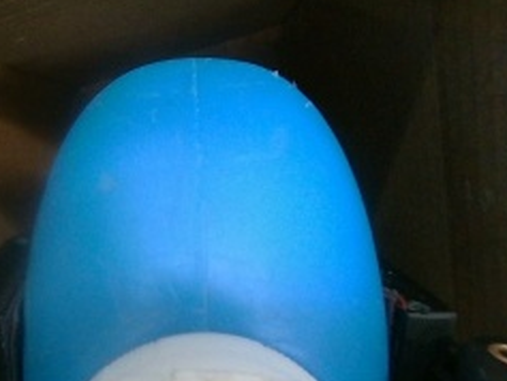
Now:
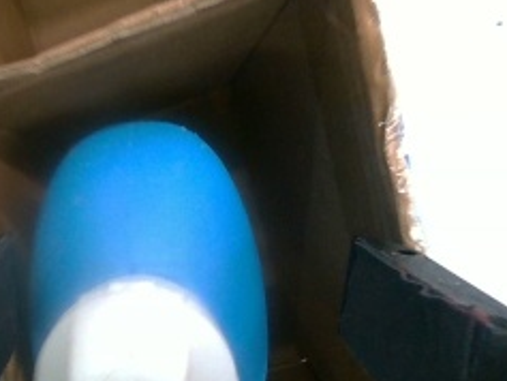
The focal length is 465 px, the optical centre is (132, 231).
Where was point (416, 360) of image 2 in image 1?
on the gripper
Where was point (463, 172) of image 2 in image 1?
out of view
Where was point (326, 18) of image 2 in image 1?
out of view
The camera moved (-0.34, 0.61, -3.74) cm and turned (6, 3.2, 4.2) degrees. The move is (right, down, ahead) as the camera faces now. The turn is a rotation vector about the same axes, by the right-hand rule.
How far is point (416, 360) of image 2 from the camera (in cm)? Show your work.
Same point in image 1: it moves with the camera, so can't triangulate
Depth by eye ~ 7.4 cm
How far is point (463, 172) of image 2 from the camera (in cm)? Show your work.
Same point in image 1: out of view, so can't triangulate
Depth by eye ~ 24.8 cm
